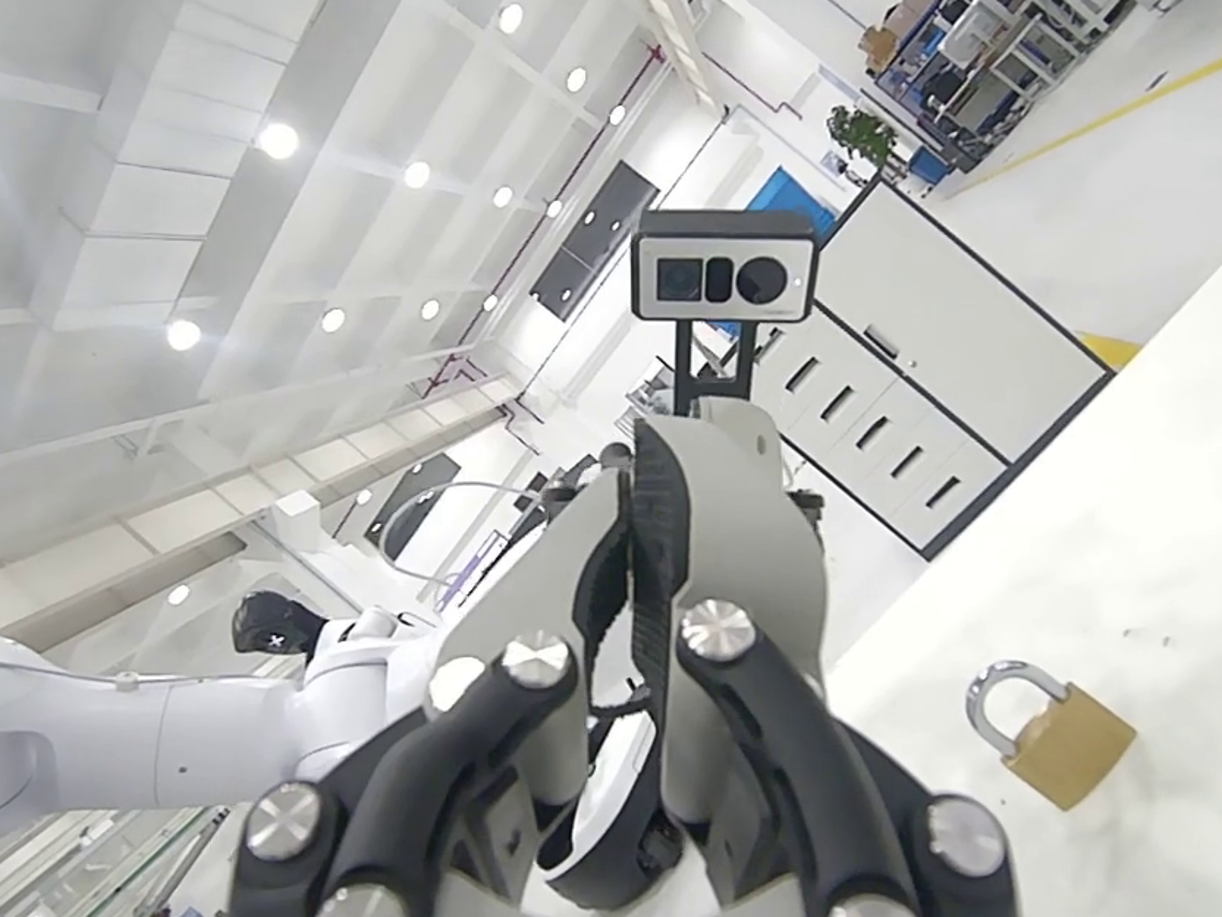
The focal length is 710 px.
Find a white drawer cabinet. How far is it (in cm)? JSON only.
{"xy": [936, 369], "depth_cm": 198.5}
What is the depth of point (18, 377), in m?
3.639
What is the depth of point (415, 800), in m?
0.070
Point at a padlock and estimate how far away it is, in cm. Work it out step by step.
Location: (1049, 735)
Endpoints: (975, 676), (1106, 776)
Apparent span = sqrt((1106 - 975)^2 + (776 - 676)^2) = 165 px
Actual span: about 6.5 cm
Depth = focal length * actual span / apparent span = 710 * 6.5 / 165 = 28.0 cm
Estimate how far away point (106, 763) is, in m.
0.422
